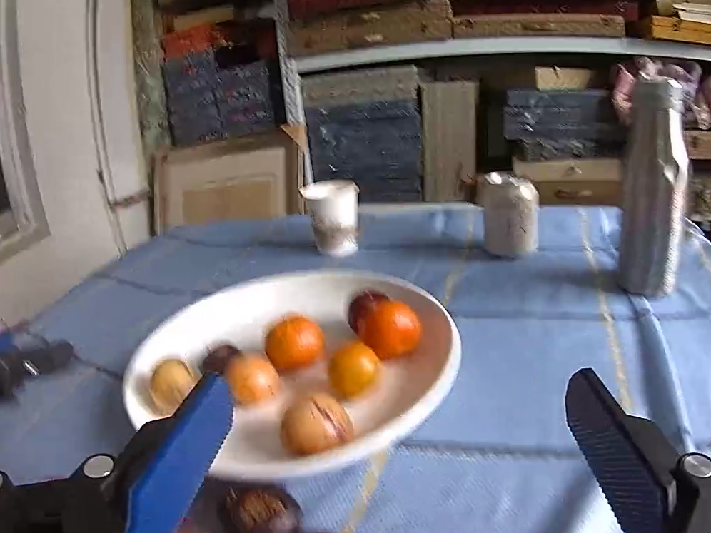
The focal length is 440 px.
How long is the cup located at (333, 200) at its longest point? Answer: 103 millimetres
In terms of distance to the camera, which is greater: the tall steel bottle or the cup located at (333, 200)? Answer: the cup
Does a 90 millimetres opening suffice to grasp the cup located at (333, 200) across its width? Return a boolean. Answer: true
